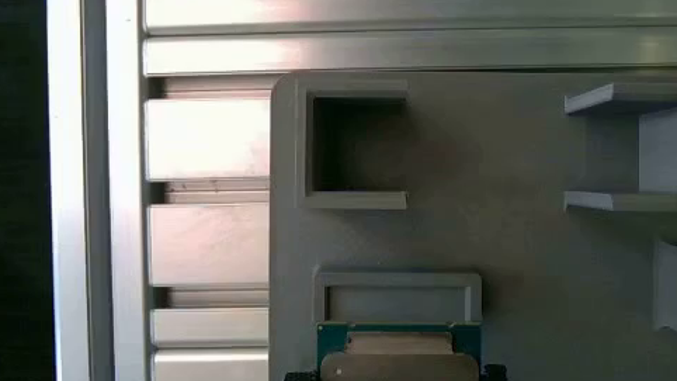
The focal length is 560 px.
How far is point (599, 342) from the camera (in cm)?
20.4
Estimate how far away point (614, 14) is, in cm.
21.1
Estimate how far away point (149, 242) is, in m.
0.212
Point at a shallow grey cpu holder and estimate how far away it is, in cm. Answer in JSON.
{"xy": [652, 134], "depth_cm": 19.5}
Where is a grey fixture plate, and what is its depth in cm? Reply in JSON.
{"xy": [483, 149], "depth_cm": 20.4}
